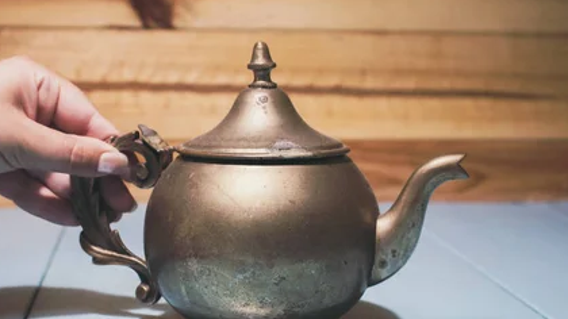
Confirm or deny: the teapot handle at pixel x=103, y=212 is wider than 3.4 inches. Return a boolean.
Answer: False
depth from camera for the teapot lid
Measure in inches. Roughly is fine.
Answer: 24
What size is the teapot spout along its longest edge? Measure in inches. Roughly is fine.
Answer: 3
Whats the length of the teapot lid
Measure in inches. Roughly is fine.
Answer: 3
